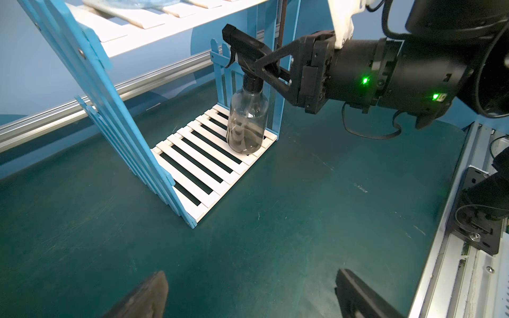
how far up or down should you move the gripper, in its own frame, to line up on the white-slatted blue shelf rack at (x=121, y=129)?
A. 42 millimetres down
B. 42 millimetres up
B
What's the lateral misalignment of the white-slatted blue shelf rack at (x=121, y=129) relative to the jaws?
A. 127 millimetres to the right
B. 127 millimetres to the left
B
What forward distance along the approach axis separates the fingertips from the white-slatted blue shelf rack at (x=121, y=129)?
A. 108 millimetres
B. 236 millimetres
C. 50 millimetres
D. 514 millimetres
A
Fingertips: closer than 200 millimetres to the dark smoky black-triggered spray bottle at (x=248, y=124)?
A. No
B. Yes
A
